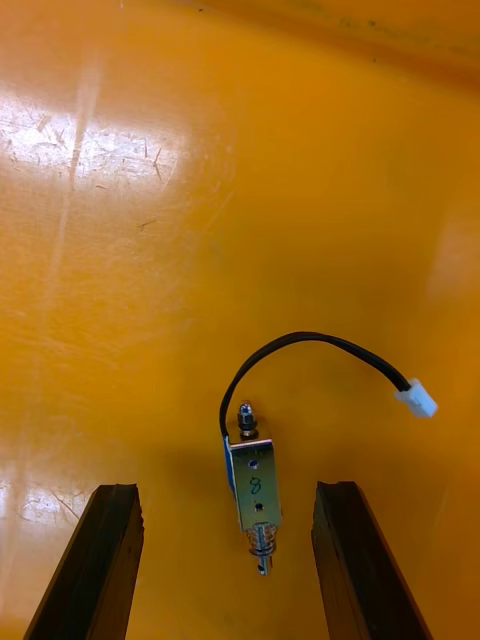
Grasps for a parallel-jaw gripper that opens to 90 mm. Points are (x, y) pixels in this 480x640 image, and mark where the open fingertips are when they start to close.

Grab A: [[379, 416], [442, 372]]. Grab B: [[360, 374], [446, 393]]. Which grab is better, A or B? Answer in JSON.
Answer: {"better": "A", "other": "slips"}

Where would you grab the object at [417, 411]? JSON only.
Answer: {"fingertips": [[372, 417], [442, 362]]}

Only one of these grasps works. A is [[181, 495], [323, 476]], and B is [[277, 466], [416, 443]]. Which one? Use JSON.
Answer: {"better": "A", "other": "finger_hits_object"}

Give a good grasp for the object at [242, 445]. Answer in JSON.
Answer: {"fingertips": [[201, 494], [307, 474]]}

